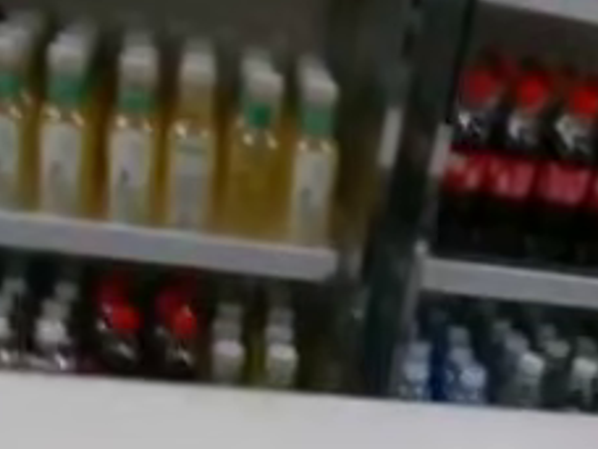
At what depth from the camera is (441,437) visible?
0.552 metres

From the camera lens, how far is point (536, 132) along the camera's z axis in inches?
42.87

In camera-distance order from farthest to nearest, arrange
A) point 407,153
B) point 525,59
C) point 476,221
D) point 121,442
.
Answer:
point 525,59 → point 476,221 → point 407,153 → point 121,442

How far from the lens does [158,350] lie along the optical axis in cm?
110.0

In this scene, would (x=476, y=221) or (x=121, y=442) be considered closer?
(x=121, y=442)

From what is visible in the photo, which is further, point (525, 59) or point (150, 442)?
point (525, 59)

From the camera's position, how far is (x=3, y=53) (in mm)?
988

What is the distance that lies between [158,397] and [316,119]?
0.573 m

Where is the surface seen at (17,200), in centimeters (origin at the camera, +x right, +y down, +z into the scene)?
(-32.3, -2.5, 102.7)

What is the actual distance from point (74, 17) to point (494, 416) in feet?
3.000

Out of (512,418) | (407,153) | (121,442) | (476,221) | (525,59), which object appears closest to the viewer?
(121,442)

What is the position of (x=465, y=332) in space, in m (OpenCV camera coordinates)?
(0.251, 0.161, 1.270)

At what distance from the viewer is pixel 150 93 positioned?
40.24 inches

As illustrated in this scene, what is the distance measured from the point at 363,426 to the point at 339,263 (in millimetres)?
513

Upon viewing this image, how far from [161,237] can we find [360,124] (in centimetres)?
26.9

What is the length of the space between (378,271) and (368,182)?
0.342 ft

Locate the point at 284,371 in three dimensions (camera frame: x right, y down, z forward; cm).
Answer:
(-1.7, 19.2, 111.3)

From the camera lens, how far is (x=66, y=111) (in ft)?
3.323

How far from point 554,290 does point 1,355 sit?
703 mm

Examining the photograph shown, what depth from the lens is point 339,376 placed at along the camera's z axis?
1.041m

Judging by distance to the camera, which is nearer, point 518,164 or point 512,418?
point 512,418

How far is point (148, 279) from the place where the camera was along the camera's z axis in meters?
1.182

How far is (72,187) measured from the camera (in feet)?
3.372
